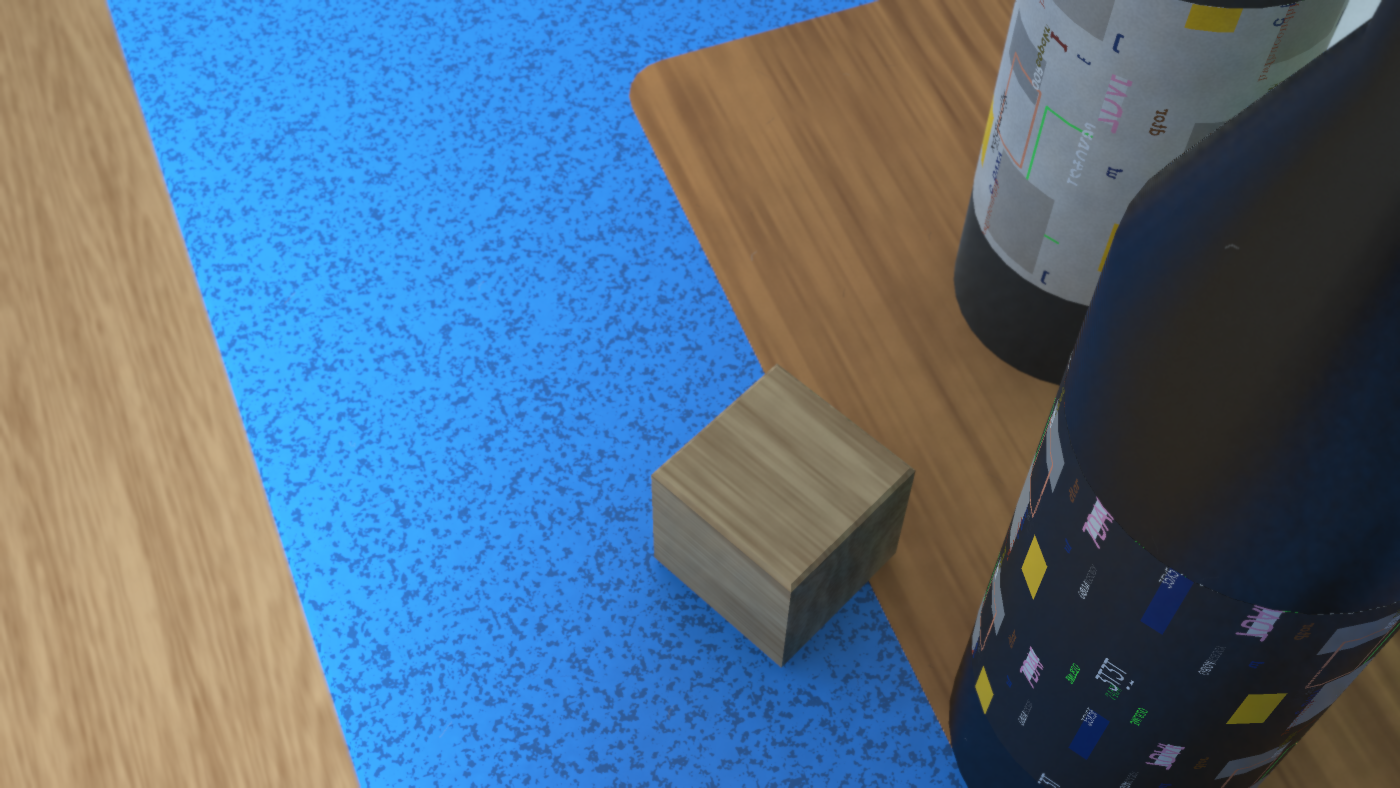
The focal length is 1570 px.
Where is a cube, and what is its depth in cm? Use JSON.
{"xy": [779, 512], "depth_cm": 38.8}
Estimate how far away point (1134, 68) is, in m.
0.361
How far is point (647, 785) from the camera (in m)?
0.399
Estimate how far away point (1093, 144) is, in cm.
38.6
